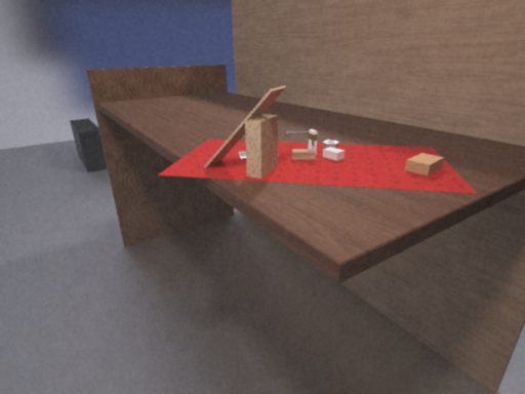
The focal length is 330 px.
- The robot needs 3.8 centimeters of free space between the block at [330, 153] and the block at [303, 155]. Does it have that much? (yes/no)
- no
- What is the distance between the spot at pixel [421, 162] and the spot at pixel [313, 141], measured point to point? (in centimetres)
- around 22.1 centimeters
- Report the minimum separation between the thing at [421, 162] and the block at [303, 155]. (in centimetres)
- around 17.7 centimeters
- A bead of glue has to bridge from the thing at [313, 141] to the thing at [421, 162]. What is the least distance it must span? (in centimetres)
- around 18.7 centimeters
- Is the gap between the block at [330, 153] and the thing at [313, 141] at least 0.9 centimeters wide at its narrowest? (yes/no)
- yes
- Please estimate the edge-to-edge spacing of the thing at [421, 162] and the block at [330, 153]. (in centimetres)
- around 12.9 centimeters
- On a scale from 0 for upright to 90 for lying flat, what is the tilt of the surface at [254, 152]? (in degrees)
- around 0 deg
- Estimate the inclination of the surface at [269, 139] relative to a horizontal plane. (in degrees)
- around 90 deg
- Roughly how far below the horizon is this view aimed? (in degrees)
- around 24 deg
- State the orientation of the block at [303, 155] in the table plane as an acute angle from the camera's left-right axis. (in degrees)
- around 2 deg
